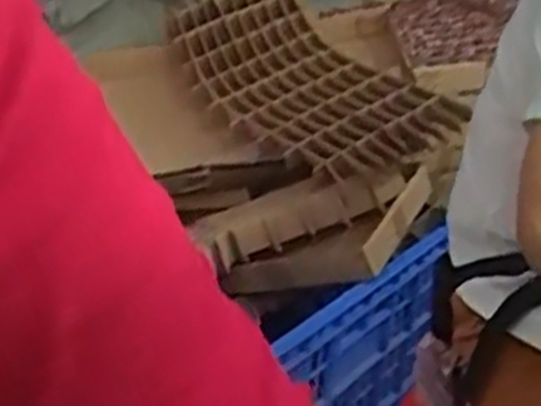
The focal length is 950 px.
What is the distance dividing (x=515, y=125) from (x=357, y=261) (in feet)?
2.193

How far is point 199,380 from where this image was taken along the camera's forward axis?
11.96 inches

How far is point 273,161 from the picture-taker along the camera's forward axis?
158.2 centimetres

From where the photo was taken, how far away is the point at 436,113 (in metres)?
1.570

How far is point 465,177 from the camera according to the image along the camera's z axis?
99.2 cm

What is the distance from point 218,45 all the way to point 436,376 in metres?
0.881

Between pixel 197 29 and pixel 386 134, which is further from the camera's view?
pixel 197 29

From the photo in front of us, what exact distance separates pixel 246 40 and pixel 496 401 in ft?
3.156

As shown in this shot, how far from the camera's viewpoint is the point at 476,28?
2.694m

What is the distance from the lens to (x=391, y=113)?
1572 mm

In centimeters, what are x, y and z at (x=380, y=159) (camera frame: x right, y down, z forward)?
(17.4, -6.9, 151.2)

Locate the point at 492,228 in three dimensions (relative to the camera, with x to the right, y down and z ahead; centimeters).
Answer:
(21.8, 2.5, 93.6)

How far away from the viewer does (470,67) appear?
6.879ft

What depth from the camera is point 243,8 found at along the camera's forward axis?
1815 millimetres

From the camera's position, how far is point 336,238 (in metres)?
1.548

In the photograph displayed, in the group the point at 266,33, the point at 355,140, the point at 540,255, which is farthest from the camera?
the point at 266,33

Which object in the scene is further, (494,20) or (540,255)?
(494,20)

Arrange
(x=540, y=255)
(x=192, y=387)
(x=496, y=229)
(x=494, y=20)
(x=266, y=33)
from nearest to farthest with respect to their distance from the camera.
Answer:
1. (x=192, y=387)
2. (x=540, y=255)
3. (x=496, y=229)
4. (x=266, y=33)
5. (x=494, y=20)

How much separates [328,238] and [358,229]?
0.064m

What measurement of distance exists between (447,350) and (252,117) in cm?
64.1

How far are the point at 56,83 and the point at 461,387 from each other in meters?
0.804

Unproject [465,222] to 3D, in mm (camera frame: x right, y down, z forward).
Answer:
(202, 20, 985)

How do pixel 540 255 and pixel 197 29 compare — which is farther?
pixel 197 29
